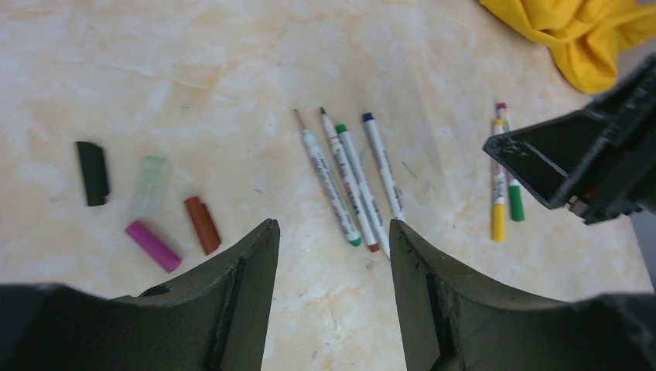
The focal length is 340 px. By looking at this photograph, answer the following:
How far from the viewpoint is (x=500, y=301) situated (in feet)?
0.211

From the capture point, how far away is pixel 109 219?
0.219m

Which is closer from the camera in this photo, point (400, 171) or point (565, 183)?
point (565, 183)

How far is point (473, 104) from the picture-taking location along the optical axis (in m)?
0.385

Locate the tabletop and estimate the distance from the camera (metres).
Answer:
[233,46], 0.270 metres

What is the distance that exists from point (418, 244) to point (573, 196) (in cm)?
16.1

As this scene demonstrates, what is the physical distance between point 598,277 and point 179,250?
0.522 meters

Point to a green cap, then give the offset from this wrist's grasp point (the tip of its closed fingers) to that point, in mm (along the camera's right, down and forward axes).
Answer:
[515, 209], offset (211, 9, 235)

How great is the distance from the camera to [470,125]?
0.378 m

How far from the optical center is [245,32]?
276mm

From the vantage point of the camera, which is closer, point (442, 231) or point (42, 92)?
point (42, 92)

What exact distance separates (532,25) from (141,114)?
1.410 feet

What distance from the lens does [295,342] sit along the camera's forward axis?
0.862 feet

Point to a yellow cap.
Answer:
[498, 226]

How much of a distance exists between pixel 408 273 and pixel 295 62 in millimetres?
236

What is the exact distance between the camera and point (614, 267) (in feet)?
1.540

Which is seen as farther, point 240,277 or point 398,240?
point 398,240

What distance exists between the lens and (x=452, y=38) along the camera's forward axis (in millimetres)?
383

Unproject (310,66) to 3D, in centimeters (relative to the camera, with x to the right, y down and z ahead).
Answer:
(-2.1, -10.6, 29.8)

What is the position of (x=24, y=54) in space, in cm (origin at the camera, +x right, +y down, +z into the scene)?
(-19.7, -8.3, 21.1)
